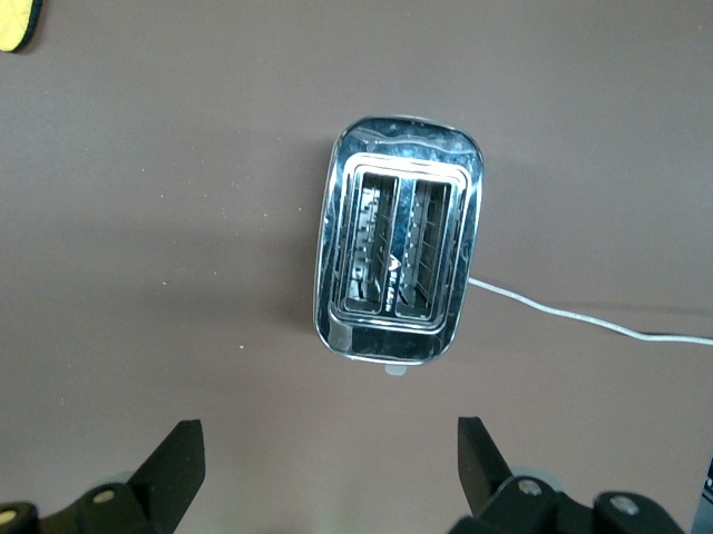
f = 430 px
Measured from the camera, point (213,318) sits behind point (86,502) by 20.5 in.
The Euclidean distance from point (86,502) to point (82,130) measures 24.0 in.
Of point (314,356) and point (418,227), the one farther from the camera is point (314,356).
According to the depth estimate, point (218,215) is 23.5 in from the camera.
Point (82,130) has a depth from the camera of 22.5 in.
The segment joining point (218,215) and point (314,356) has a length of 9.6 in.
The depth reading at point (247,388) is 25.3 in.
